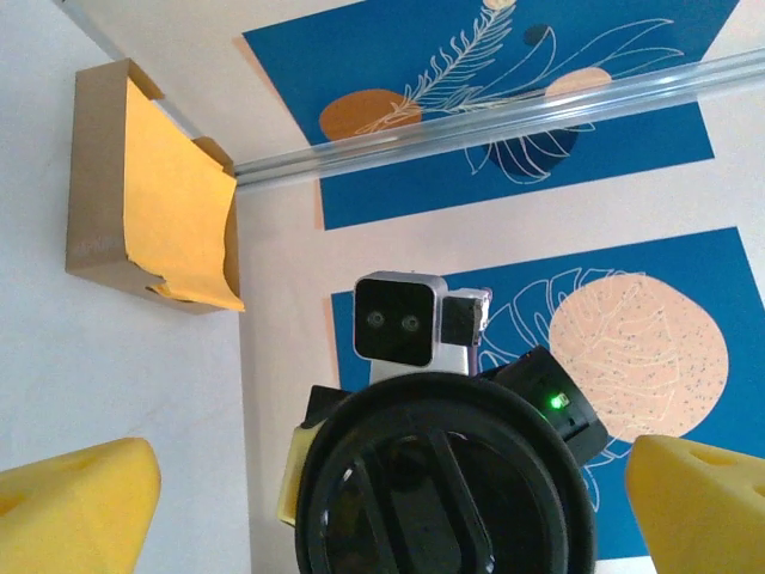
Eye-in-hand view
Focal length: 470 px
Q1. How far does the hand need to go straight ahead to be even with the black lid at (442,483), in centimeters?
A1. 2.0

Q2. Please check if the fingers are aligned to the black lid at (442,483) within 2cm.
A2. no

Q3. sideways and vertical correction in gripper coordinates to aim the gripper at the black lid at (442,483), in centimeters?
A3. right by 1.4; down by 2.9

